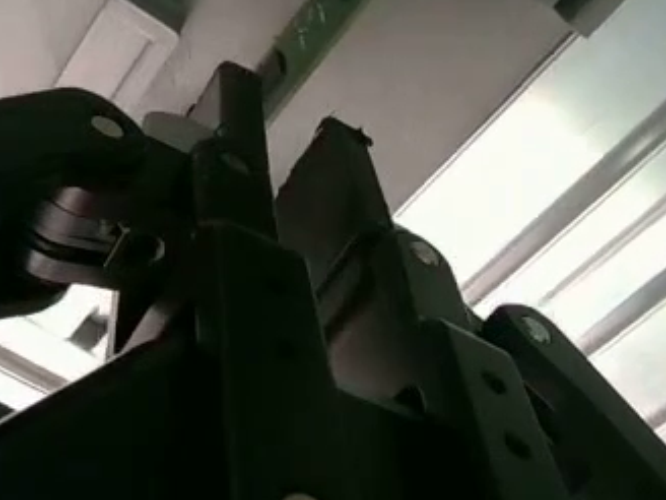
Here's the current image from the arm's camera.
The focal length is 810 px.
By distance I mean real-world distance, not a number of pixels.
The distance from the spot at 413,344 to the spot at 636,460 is 3.1 cm.
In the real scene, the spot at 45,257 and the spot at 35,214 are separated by 0.6 cm, point to point.
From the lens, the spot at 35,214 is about 10.1 cm away.
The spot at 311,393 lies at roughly 8.2 cm from the camera.
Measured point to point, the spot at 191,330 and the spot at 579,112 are 14.7 cm apart.
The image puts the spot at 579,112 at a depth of 20.7 cm.
